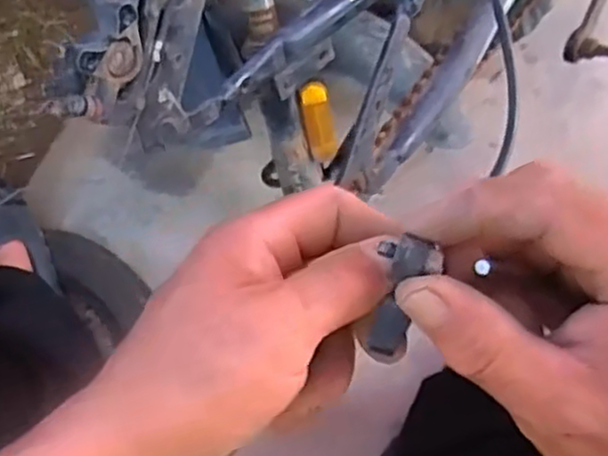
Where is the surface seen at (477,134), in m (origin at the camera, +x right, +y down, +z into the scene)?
(0.213, -0.116, 0.913)

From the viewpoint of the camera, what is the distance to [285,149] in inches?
24.58

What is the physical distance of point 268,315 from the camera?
0.728ft

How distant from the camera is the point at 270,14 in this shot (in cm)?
55.9

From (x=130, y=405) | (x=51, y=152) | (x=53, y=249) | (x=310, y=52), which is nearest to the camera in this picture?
(x=130, y=405)

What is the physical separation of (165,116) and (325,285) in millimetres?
234

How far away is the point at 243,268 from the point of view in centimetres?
24.0

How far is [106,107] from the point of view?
37.7cm

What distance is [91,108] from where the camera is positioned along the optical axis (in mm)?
372

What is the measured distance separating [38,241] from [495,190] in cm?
60.6

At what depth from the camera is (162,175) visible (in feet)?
2.72

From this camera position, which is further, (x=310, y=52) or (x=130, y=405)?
(x=310, y=52)

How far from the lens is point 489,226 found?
22.8 centimetres

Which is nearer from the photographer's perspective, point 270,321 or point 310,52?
point 270,321

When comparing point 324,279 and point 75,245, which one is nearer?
point 324,279

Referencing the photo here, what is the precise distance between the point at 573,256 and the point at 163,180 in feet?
2.17

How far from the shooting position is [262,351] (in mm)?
220

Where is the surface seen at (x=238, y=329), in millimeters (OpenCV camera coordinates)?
(-20, 32, 218)

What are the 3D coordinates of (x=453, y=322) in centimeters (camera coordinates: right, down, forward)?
(4.7, 3.0, 23.0)

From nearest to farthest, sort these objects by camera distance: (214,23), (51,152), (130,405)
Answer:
(130,405)
(214,23)
(51,152)

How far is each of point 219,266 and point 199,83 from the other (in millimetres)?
374

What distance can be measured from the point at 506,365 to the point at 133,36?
259 mm

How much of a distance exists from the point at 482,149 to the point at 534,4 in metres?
0.22
